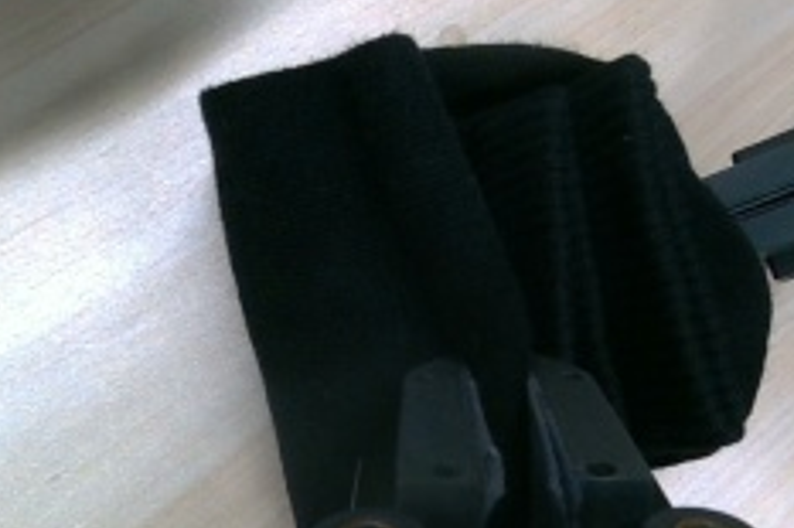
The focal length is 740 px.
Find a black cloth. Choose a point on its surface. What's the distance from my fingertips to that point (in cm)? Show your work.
Where the fingertips would meet: pixel (482, 420), depth: about 11.4 cm
Black cloth: pixel (475, 219), depth: about 10.3 cm
Forward = object depth - fingertip depth = 10.3 - 11.4 = -1.1 cm
Right of the fingertips: about -0.2 cm
Down from the fingertips: about -2.9 cm
Total distance = sqrt(forward^2 + right^2 + down^2) = sqrt((-1.1)^2 + (-0.2)^2 + (-2.9)^2) = 3.1 cm
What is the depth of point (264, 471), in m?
0.149
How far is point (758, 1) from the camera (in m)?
0.186
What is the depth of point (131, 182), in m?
0.144
